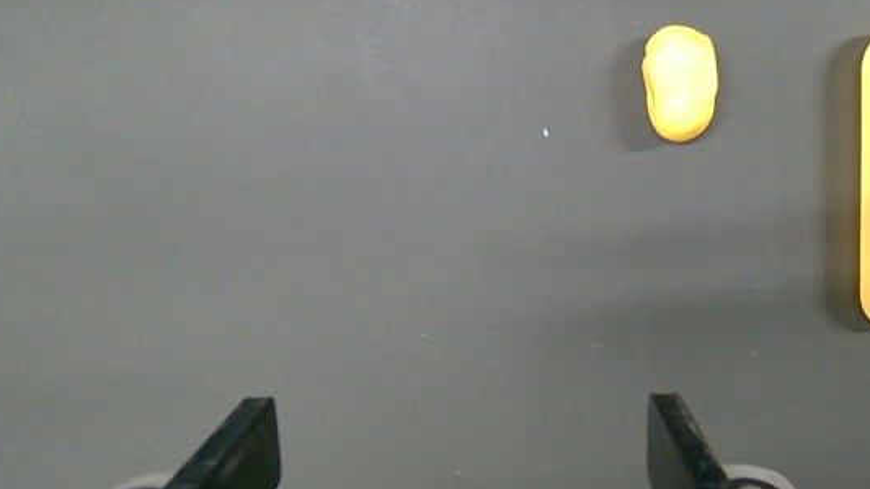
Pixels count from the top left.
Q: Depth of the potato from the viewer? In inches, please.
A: 19.6 in
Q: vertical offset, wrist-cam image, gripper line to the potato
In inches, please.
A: 4.8 in up
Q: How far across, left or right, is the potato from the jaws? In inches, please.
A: 5.9 in right
